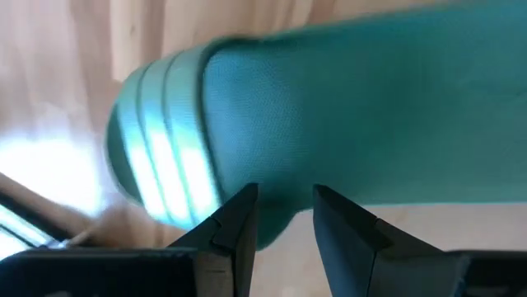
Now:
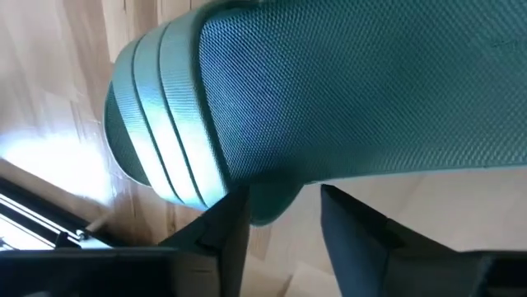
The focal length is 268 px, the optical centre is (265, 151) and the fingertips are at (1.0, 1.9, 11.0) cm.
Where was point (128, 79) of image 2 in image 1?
[131, 102]
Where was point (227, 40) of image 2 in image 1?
[232, 73]
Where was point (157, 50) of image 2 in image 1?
[164, 78]
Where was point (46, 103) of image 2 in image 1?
[45, 112]
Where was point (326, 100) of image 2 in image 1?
[323, 130]
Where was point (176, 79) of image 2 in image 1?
[179, 105]
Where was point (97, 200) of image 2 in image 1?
[84, 212]
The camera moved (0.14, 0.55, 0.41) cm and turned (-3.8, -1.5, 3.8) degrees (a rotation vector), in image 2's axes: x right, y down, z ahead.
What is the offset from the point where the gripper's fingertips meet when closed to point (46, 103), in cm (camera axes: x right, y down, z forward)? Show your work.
In image 1: (45, 112)
Lens distortion: small
With the camera's turn undone = (45, 112) rotated by (3.8, 1.5, -3.8) degrees = (52, 109)
Shift in x = 52 - 46 = 6 px, too small to triangulate
Estimated depth ≈ 24.1 cm
Right of the camera ≈ -20.0 cm
Down from the camera ≈ -4.3 cm
Offset = (right, down, depth) - fingertips = (-20.0, -4.3, 24.1) - (1.0, 1.9, 11.0) = (-21.0, -6.2, 13.1) cm
Is that point where the fingertips would close? no
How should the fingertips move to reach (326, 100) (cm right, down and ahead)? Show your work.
In image 1: (323, 130)
Lens distortion: small
With the camera's turn undone = (323, 130) rotated by (3.8, 1.5, -3.8) degrees = (329, 108)
Shift in y = 108 - 100 = 8 px, too small to triangulate
Estimated depth ≈ 9.7 cm
Right of the camera = (x - centre x) × depth / focal length = (326 - 265) × 9.7 / 268 = 2.2 cm
Down from the camera = (y - centre y) × depth / focal length = (100 - 151) × 9.7 / 268 = -1.8 cm
Offset = (right, down, depth) - fingertips = (2.2, -1.8, 9.7) - (1.0, 1.9, 11.0) = (1.2, -3.7, -1.3) cm
Is that point where the fingertips would close? no
